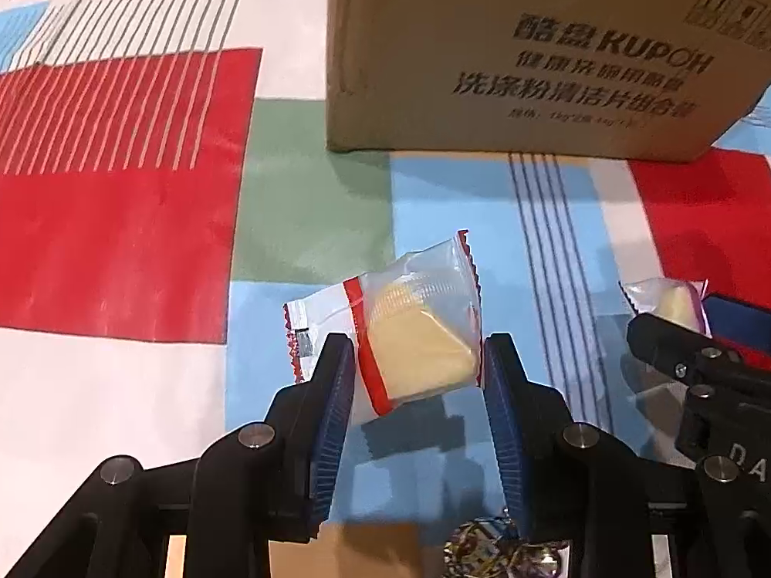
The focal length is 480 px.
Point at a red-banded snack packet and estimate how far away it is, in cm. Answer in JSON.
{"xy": [416, 336], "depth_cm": 11.8}
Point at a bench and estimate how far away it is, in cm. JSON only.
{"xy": [61, 197], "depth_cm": 18.8}
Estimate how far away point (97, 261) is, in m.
0.179
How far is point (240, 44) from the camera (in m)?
0.254
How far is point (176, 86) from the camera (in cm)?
23.2
